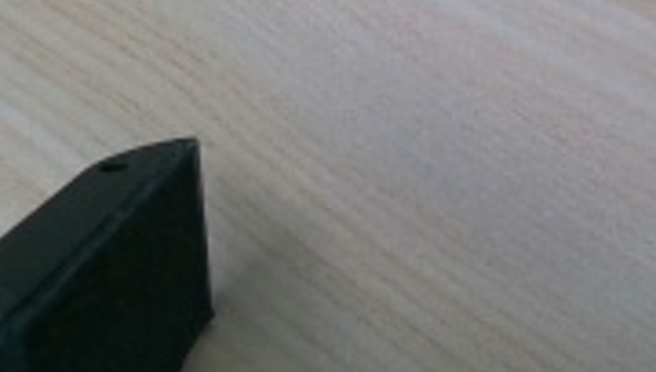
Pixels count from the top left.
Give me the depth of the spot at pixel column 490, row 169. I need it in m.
0.110
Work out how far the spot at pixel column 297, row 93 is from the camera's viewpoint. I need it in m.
0.120
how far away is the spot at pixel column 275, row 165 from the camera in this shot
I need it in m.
0.115
